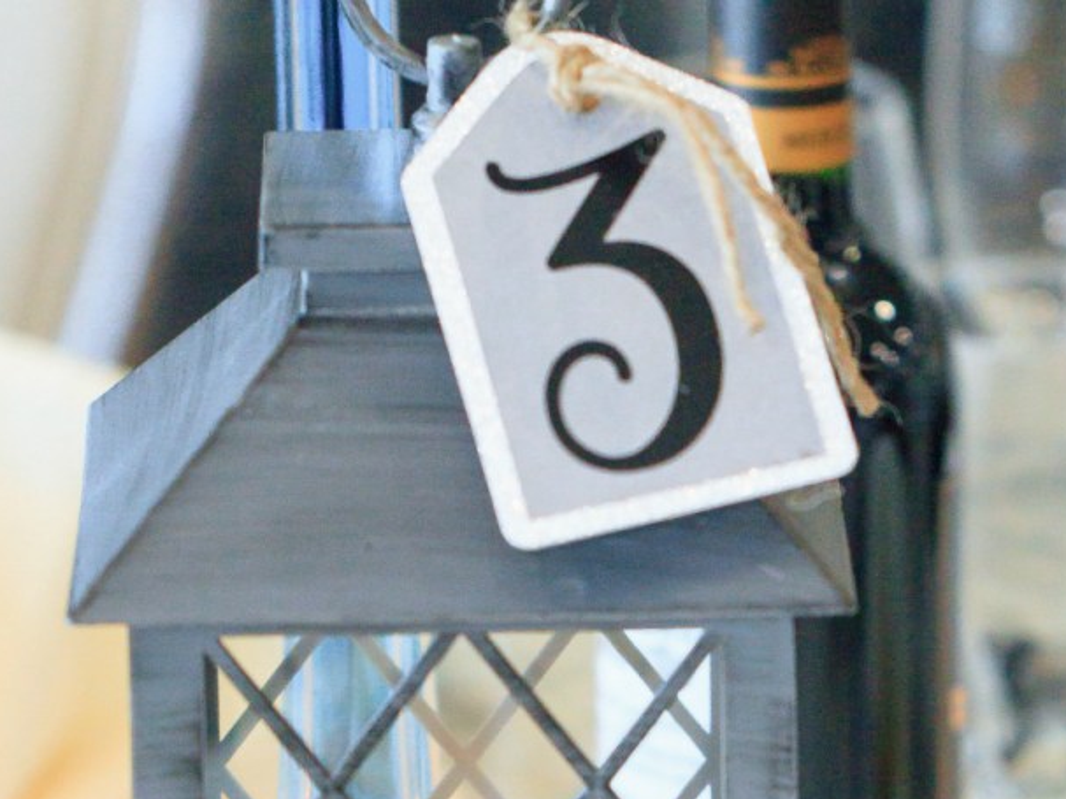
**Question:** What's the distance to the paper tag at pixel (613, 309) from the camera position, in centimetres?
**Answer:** 63 cm.

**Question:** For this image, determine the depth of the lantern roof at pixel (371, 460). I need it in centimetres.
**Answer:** 63 cm.

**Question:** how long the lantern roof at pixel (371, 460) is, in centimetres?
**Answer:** 13 cm.

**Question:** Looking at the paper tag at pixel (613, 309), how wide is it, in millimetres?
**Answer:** 60 mm.

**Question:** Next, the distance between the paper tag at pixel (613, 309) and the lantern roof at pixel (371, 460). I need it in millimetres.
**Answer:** 49 mm.

